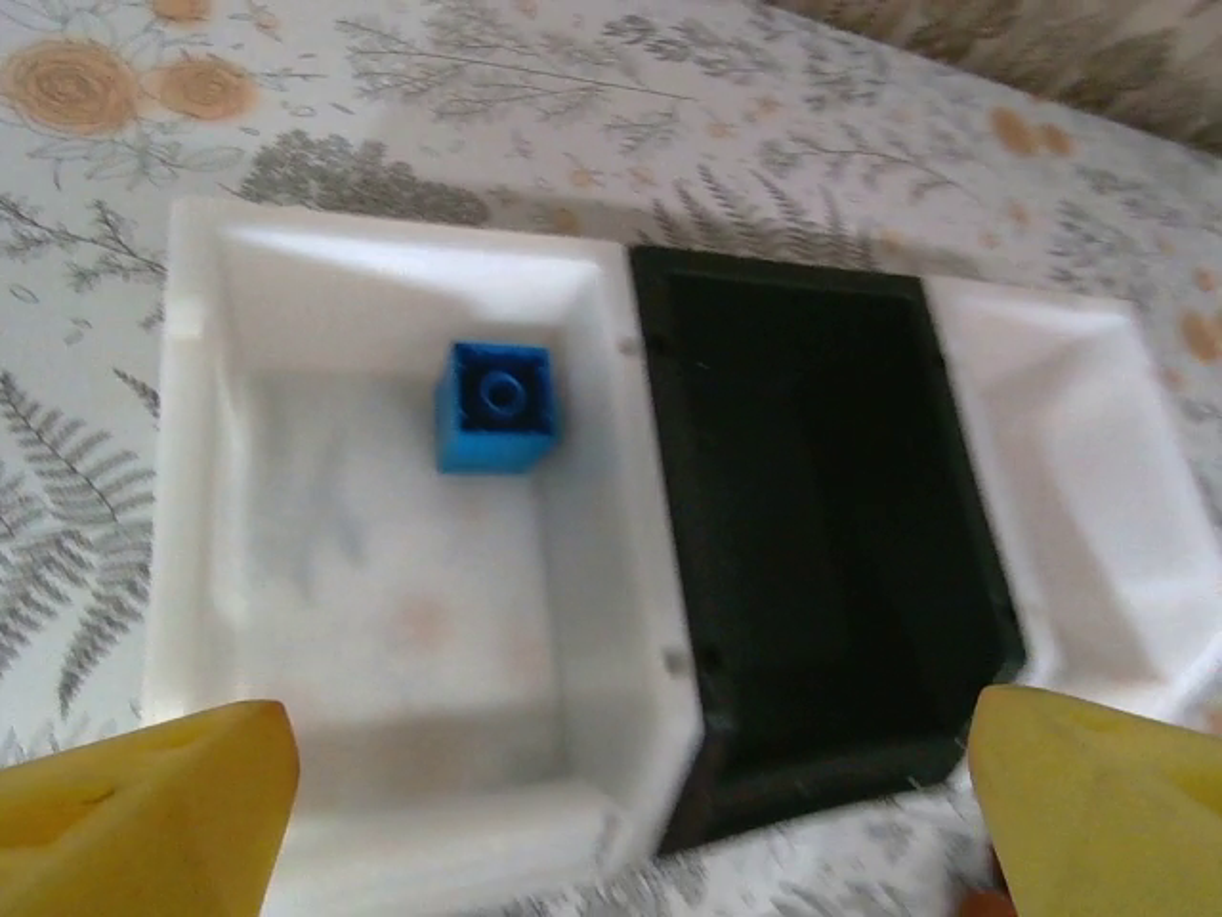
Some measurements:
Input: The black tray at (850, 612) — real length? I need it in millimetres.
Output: 178 mm
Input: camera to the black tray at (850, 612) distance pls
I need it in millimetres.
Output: 299 mm
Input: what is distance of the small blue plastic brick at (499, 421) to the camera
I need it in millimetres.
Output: 235 mm
